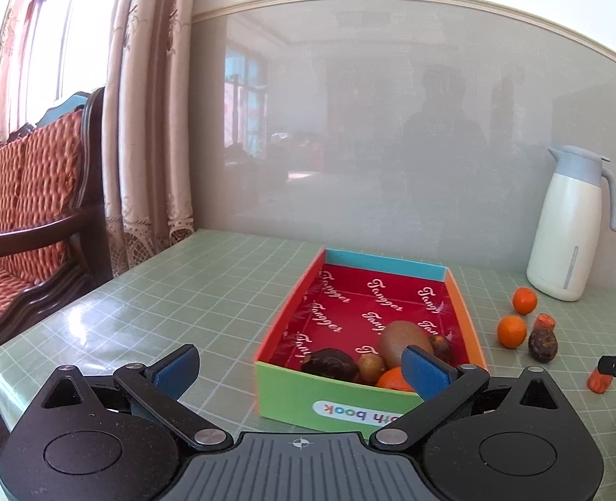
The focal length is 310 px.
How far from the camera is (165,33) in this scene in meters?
0.51

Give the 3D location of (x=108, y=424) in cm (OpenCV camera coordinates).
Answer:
(-4.7, 4.0, 5.3)

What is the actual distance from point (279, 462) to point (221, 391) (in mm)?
209

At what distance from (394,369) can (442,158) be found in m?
0.45

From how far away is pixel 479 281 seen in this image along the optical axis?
0.47 metres

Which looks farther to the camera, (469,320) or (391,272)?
(391,272)

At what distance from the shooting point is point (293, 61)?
0.56 meters

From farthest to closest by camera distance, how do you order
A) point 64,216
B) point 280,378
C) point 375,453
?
point 64,216 > point 280,378 > point 375,453

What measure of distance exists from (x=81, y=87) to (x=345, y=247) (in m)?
1.22

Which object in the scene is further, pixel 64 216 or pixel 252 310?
pixel 64 216

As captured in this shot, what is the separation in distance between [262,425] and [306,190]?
0.50m

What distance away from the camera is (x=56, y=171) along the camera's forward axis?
627 mm

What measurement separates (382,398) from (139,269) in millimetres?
427

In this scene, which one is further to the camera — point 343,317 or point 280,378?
point 343,317

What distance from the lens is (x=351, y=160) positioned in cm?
58.5

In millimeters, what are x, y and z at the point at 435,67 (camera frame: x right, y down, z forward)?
(243, -354, 480)

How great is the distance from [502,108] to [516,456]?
0.62 meters

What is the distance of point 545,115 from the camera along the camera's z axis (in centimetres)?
42.9

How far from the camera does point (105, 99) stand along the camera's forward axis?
1.672 feet

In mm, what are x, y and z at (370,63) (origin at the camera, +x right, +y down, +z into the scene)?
(123, -366, 516)

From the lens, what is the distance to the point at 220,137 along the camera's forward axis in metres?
0.65

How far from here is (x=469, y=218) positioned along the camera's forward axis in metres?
0.55

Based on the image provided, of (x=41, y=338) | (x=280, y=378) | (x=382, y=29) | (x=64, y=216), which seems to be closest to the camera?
(x=280, y=378)
